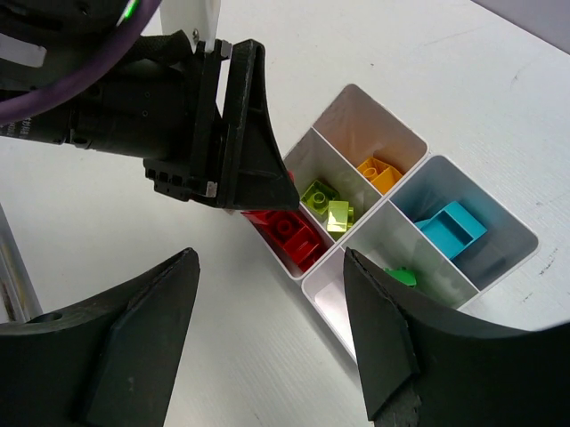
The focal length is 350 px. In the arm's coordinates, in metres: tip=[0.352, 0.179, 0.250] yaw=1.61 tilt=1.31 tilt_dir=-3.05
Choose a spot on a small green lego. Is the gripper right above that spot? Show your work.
Small green lego: at (317, 196)
Going straight down, the gripper lands at: (318, 326)
Error right in the picture: about 0.005 m
Error up in the picture: about 0.135 m
Picture right, in the arm's axes = (cos(yaw), sin(yaw)) = (cos(1.61), sin(1.61)) = (-0.039, 0.999)
Picture up, in the arm's axes = (-sin(yaw), cos(yaw)) = (-0.999, -0.039)
Move = error right * picture right + error up * picture up = 0.005 * (-0.039, 0.999) + 0.135 * (-0.999, -0.039) = (-0.135, 0.000) m
Target = tip + move = (0.352, 0.179) + (-0.135, 0.000) = (0.217, 0.179) m
Distance to move = sqrt((-0.135)^2 + 0.000^2) = 0.135 m
Lined up (within 0.02 m)? 0.135 >= 0.02, so no
